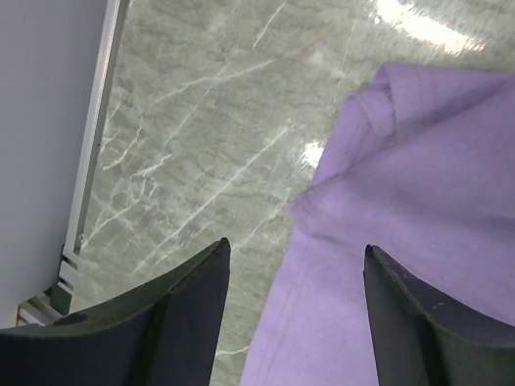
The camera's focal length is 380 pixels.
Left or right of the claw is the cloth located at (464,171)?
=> Going by the photo, right.
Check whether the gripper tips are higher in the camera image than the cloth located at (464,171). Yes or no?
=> No.
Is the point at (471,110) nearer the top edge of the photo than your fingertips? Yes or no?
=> Yes.
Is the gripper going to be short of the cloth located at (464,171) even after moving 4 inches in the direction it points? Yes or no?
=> No
